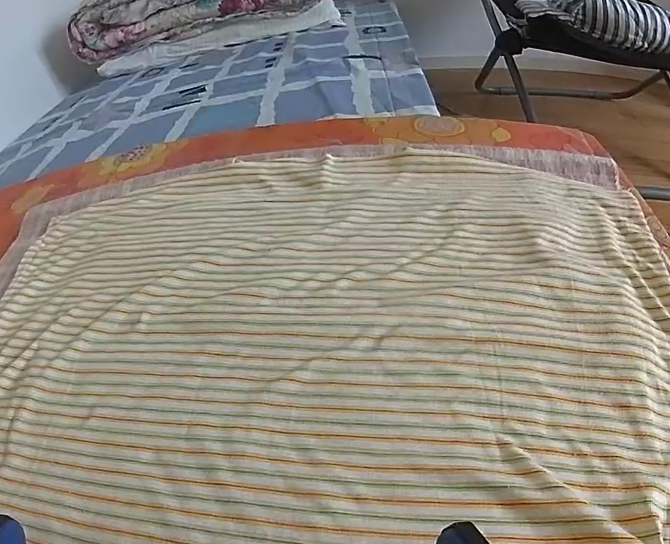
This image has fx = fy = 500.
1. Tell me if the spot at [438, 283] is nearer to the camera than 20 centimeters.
no
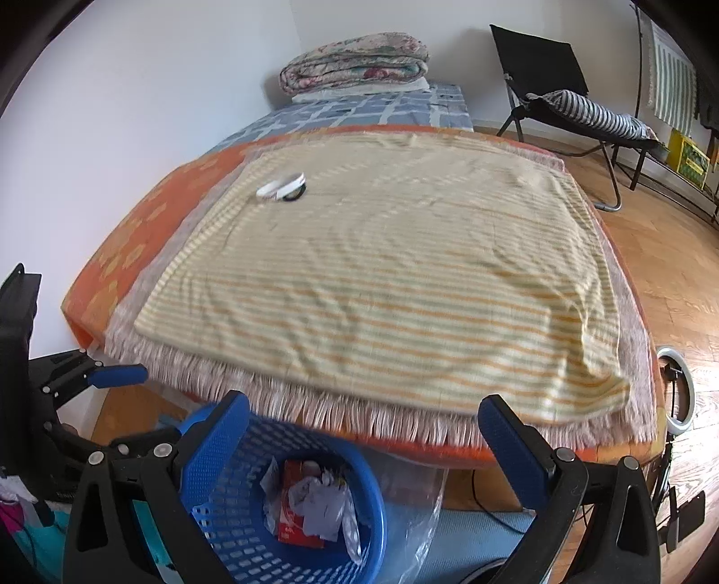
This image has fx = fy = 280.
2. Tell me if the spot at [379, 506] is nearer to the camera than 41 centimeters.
yes
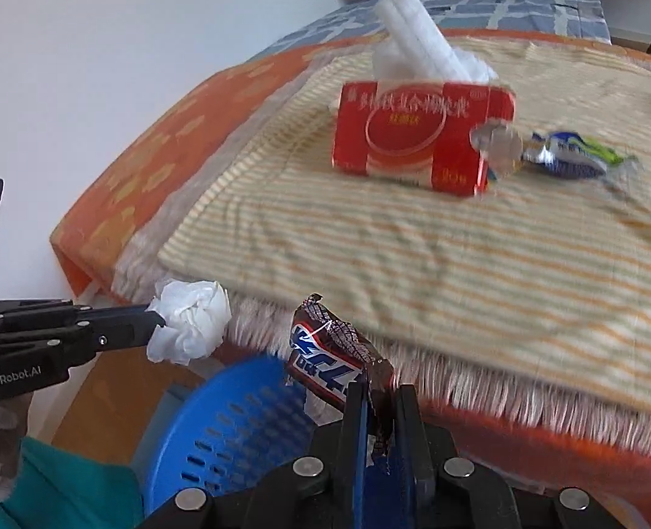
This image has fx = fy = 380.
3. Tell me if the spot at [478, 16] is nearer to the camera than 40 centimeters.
no
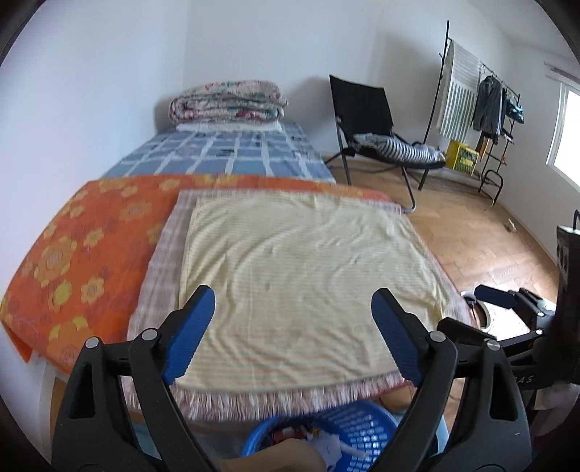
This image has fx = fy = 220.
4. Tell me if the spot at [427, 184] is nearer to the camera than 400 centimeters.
yes
